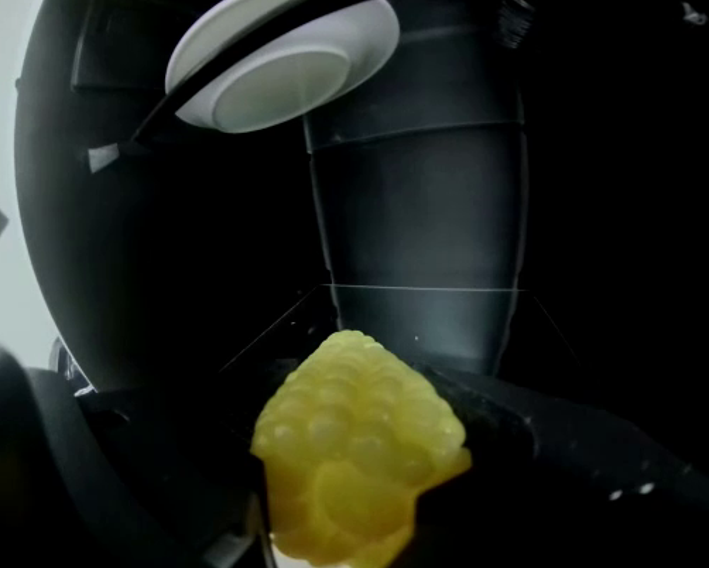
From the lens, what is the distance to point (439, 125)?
0.196 m

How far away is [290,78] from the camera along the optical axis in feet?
0.262

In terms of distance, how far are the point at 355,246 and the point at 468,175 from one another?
176 millimetres

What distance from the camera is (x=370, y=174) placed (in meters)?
0.251

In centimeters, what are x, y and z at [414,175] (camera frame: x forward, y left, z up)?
(23.3, -7.4, 13.1)

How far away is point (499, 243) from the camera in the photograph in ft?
0.745

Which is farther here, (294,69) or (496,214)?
(496,214)

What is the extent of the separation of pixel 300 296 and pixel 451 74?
342mm

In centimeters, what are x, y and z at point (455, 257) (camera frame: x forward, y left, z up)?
(25.5, -12.9, 3.2)

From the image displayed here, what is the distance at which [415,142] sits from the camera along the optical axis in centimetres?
21.5

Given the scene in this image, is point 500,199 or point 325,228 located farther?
point 325,228

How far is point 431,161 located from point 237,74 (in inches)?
8.56

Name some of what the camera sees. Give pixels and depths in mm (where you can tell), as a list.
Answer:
- yellow corn (355, 465)
- white plate (283, 64)
- black fridge (414, 214): 253 mm

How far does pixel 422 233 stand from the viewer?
10.20 inches

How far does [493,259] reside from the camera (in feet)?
0.776

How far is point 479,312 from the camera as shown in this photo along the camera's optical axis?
268mm

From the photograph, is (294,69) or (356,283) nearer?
(294,69)

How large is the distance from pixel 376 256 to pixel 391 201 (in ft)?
0.261
